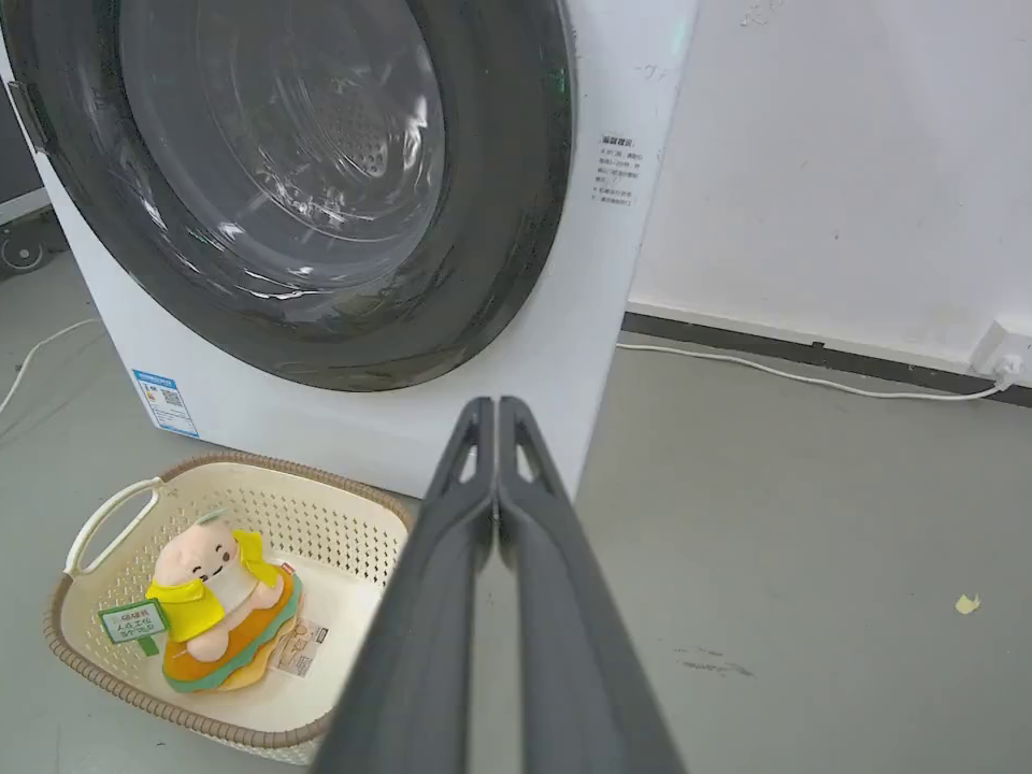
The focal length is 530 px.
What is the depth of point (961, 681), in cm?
55.3
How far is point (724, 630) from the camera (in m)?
0.60
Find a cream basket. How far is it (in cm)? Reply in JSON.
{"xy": [330, 525], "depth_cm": 58.8}
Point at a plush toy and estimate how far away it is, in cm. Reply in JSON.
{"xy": [230, 598], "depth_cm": 48.7}
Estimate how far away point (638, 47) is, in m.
0.33
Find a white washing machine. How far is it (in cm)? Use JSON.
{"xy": [349, 173], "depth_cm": 48.8}
